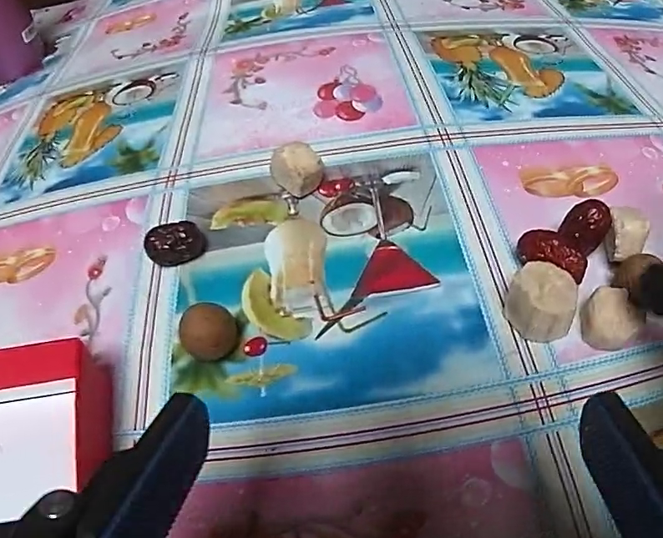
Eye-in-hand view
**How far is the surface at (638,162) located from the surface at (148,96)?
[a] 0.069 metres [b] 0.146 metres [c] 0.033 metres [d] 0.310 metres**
[d] 0.310 metres

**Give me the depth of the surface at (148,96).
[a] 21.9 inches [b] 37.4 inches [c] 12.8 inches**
[c] 12.8 inches

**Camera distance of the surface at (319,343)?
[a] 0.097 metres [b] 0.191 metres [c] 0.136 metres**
[b] 0.191 metres

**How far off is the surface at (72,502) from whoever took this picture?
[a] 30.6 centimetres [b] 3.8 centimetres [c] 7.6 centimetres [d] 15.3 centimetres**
[c] 7.6 centimetres

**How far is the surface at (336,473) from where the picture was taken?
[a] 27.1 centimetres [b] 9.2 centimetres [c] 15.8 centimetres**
[c] 15.8 centimetres

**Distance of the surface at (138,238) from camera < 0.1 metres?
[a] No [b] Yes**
[a] No

